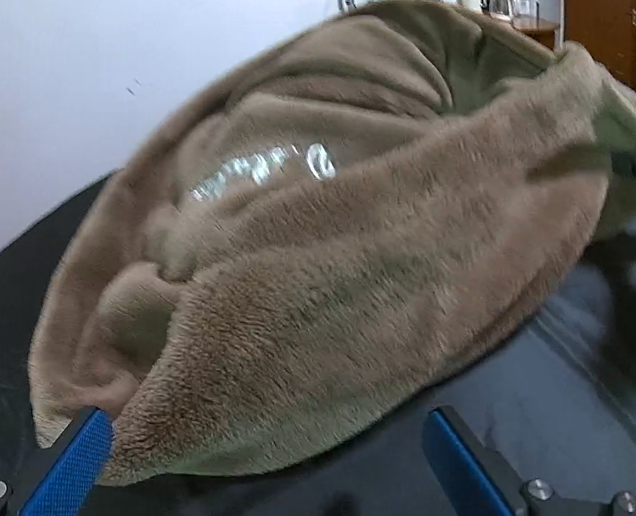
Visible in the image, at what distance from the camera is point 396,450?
0.125 meters

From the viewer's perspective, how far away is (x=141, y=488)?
117 millimetres

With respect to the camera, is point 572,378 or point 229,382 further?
point 572,378

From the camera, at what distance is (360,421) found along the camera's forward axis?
4.60 inches

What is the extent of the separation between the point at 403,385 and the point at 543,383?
7.5 centimetres

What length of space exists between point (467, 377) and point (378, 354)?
2.32 inches

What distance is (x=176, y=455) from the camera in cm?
9.5

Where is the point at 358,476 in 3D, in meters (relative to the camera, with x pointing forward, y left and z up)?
(0.119, -0.017, -0.079)

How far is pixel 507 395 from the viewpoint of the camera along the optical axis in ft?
0.442

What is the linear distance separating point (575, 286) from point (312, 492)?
6.65 inches

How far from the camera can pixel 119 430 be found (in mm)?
95

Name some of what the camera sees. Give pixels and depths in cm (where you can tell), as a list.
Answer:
- fluffy brown towel [336,251]
- dark bedcover [549,434]: 11.9 cm

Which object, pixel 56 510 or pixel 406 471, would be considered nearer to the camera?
pixel 56 510

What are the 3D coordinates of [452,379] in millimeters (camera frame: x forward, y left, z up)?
(145, -58, -50)

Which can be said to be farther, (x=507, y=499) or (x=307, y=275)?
(x=307, y=275)

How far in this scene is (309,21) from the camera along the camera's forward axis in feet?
4.213

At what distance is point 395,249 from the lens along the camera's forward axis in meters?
0.114

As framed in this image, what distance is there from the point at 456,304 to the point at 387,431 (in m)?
0.056
